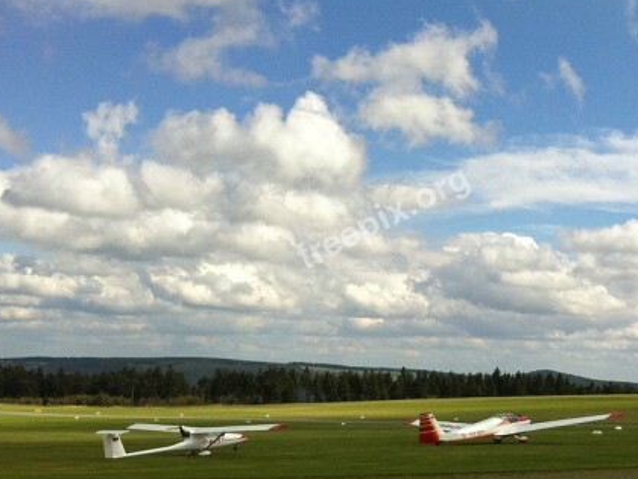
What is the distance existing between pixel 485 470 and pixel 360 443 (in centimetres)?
2156

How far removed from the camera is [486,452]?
50.6 meters

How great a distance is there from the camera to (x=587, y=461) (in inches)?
1702

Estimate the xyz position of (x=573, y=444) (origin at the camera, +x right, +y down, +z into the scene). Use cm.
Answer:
(1610, 1306, 5565)

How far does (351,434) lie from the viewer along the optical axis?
73465 millimetres

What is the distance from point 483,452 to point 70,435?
4203 centimetres

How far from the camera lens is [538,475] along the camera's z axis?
1472 inches

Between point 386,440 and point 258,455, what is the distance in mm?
15267

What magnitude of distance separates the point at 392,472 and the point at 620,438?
27498 mm

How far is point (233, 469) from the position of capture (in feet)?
143

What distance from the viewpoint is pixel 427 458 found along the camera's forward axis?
46873mm

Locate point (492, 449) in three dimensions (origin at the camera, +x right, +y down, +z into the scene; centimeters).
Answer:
(1045, 1266, 5325)

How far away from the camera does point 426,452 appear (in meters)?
51.4

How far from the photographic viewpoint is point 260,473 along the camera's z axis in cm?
4062

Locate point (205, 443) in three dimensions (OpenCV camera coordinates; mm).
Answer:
(-6488, 11897, 53199)

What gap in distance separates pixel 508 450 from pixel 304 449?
12.3 m

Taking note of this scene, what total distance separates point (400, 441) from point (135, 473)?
959 inches

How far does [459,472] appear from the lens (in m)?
38.9
